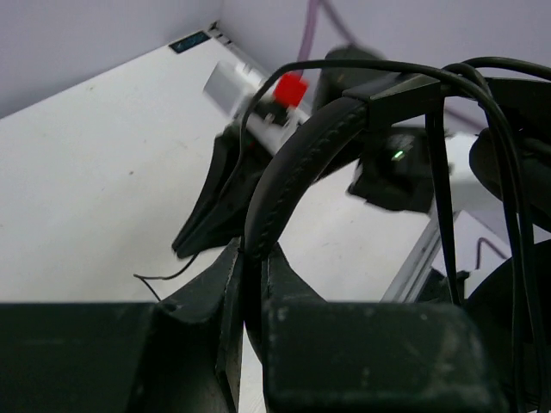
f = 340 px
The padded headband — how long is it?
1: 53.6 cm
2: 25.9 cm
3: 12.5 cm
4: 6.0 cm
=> 4: 6.0 cm
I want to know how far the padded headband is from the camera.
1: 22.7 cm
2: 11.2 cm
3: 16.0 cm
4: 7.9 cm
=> 2: 11.2 cm
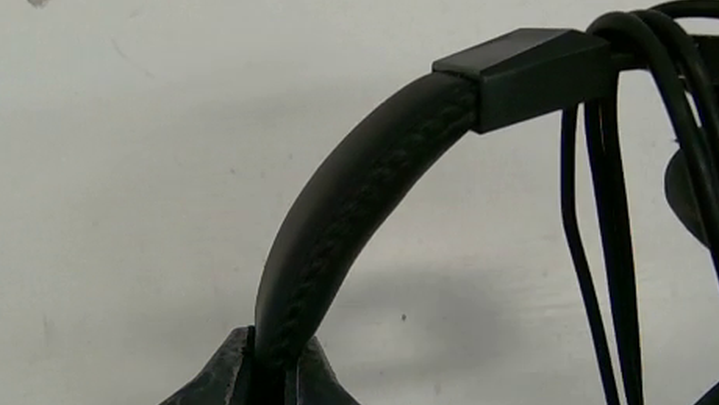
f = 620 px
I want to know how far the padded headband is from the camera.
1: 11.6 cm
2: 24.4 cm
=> 1: 11.6 cm
